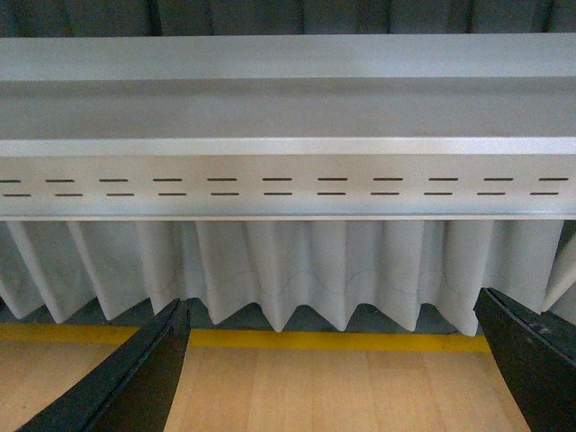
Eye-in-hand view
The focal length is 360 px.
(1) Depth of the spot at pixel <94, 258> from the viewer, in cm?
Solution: 76.1
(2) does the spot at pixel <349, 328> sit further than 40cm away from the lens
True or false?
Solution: true
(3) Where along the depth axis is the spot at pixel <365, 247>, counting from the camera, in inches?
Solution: 29.8
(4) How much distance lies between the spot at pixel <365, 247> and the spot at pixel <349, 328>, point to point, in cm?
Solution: 19.0
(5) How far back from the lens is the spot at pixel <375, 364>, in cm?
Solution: 73.5
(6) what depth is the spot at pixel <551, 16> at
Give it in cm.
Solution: 57.0
